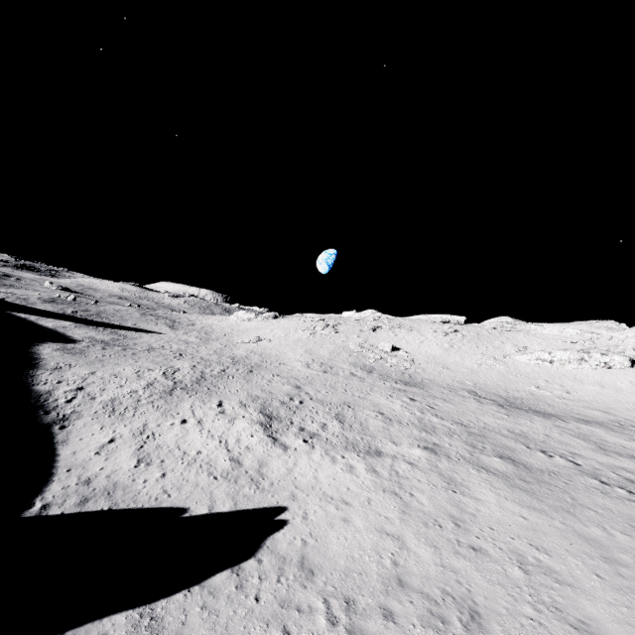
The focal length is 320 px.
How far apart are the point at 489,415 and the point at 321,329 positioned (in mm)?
35062

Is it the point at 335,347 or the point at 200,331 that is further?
the point at 200,331

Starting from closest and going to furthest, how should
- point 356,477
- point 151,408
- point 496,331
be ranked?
point 356,477, point 151,408, point 496,331

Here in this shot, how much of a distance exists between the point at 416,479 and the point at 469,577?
5.62 m

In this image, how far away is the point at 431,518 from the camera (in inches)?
460

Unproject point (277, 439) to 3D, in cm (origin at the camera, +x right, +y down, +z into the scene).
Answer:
(-234, 708, 1848)

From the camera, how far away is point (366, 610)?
25.1 feet

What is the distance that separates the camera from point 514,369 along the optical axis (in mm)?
41906

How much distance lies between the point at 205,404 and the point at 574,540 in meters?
20.6

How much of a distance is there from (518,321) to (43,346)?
72.2 meters

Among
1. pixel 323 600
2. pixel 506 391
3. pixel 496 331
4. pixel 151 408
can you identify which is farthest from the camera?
pixel 496 331

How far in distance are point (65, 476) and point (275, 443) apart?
9.35 meters

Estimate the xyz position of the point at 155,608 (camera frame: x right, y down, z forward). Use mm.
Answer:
(-3812, 6843, 7461)

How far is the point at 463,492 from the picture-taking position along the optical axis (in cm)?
1348

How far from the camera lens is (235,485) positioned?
1363 centimetres

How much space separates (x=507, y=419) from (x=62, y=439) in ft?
94.6

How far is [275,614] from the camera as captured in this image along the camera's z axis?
747cm

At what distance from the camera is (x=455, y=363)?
4425cm

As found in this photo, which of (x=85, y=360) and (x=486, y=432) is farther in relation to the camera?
(x=85, y=360)

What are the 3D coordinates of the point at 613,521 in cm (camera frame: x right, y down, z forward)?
(1087, 748, 1165)

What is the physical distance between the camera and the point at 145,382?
83.6 feet

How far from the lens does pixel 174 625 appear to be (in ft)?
23.2

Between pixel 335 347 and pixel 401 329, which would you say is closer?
pixel 335 347
